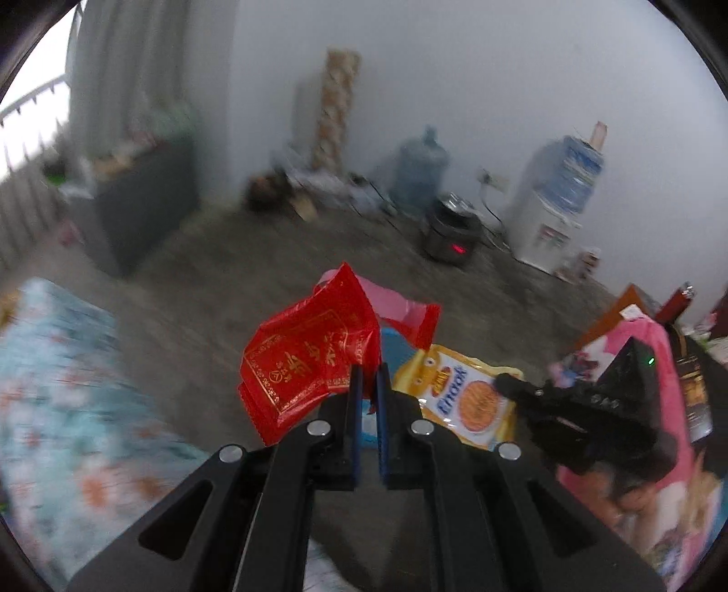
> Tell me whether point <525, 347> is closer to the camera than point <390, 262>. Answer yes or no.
Yes
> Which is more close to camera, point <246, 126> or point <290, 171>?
Point <246, 126>
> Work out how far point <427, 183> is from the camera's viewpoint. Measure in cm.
Around 129.6 centimetres
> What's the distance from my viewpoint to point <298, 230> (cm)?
Around 117.8 centimetres
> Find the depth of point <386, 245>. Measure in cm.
Around 120.6 centimetres
